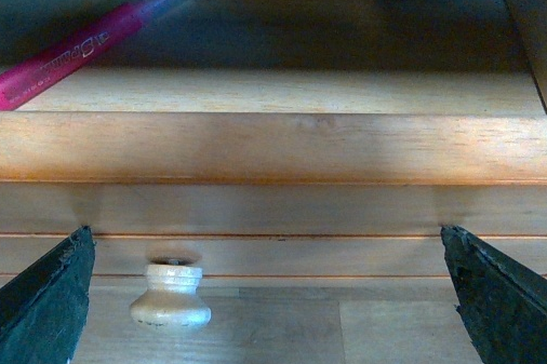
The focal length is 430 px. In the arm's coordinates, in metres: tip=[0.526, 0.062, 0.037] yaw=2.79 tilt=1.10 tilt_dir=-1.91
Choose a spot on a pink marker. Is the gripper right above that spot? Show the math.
Pink marker: at (17, 85)
Where the gripper would land: (260, 236)
Error right in the image ≈ -0.099 m
Error up in the image ≈ 0.085 m
Image right, in the arm's axes = (cos(yaw), sin(yaw)) = (cos(2.79), sin(2.79)) = (-0.939, 0.344)
Image up, in the arm's axes = (-sin(yaw), cos(yaw)) = (-0.344, -0.939)
Move = error right × image right + error up × image up = -0.099 × (-0.939, 0.344) + 0.085 × (-0.344, -0.939) = (0.064, -0.114) m
New position = tip + move = (0.526, 0.062) + (0.064, -0.114) = (0.590, -0.052) m
Distance to move = √(0.064² + (-0.114)²) = 0.131 m
Lined up (within 0.02 m)? 0.131 ≥ 0.02, so no
